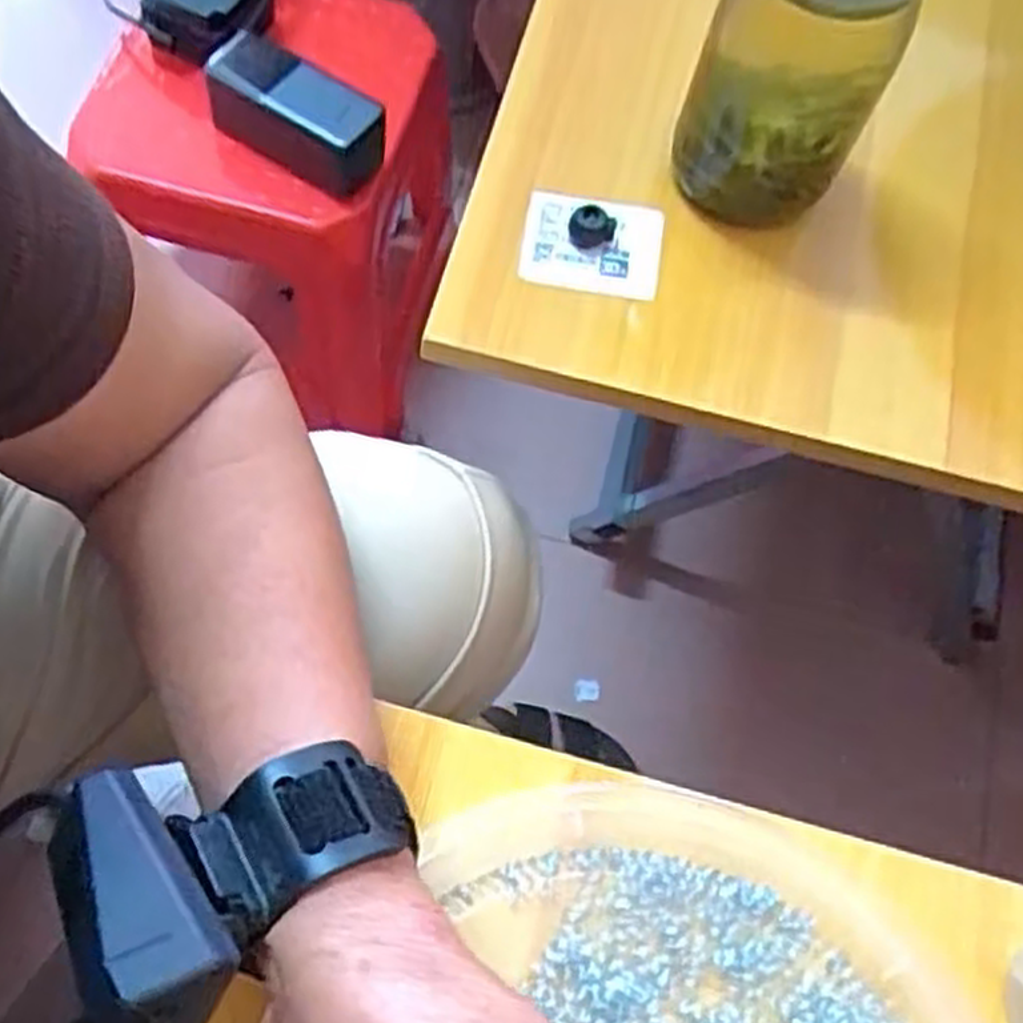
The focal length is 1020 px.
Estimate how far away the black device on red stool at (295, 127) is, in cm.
71.7
